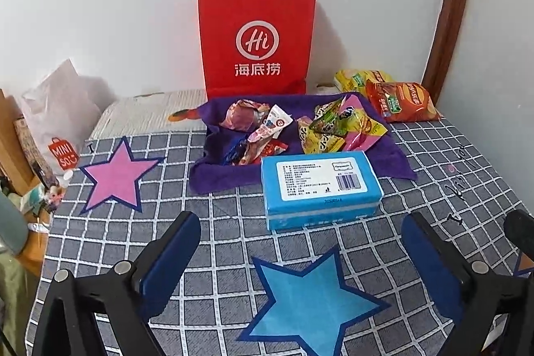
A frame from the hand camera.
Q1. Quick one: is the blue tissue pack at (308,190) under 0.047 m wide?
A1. No.

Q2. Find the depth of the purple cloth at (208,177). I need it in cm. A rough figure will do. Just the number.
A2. 36

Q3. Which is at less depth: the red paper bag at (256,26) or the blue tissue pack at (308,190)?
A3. blue tissue pack

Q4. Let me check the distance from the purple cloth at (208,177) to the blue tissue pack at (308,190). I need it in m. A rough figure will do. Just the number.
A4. 0.16

